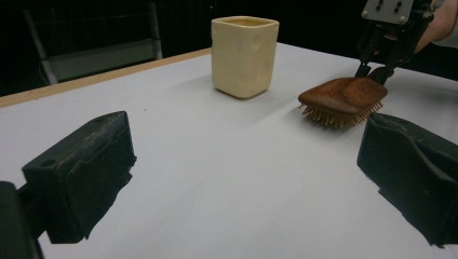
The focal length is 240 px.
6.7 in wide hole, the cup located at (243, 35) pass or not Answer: yep
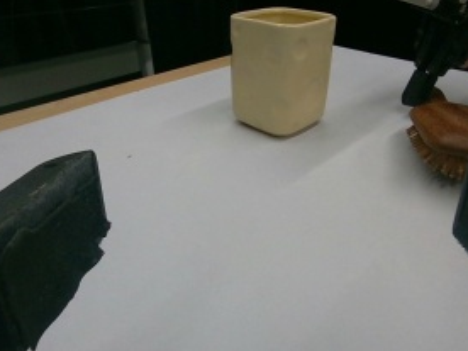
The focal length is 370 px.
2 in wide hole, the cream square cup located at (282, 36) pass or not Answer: nope
